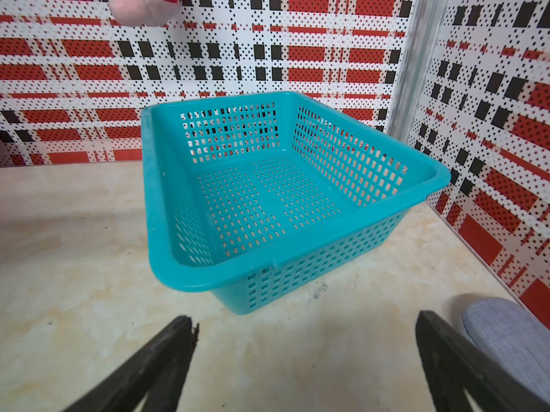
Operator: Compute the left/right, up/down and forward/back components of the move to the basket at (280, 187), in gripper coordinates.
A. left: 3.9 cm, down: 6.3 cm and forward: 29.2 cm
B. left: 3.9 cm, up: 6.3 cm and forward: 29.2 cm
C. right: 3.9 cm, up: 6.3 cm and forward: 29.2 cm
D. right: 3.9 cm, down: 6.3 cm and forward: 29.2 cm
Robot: A. left: 3.9 cm, down: 6.3 cm and forward: 29.2 cm
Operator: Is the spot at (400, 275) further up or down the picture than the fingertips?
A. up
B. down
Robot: A. up
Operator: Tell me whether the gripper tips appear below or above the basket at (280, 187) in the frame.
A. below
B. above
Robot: A. below
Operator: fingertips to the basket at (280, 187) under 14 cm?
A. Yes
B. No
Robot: B. No
